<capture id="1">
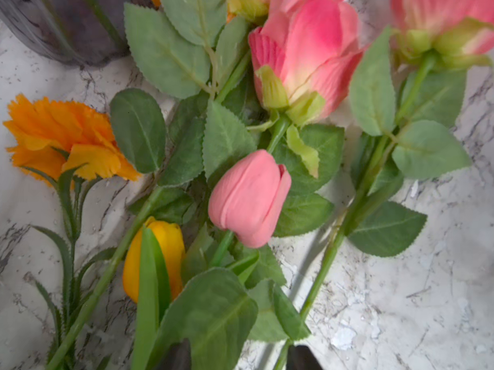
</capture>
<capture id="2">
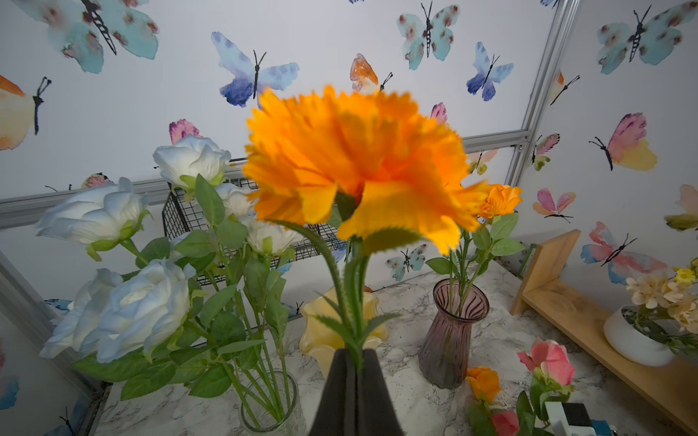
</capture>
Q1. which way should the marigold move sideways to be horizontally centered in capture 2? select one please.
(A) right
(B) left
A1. B

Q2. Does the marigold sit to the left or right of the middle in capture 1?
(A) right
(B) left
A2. B

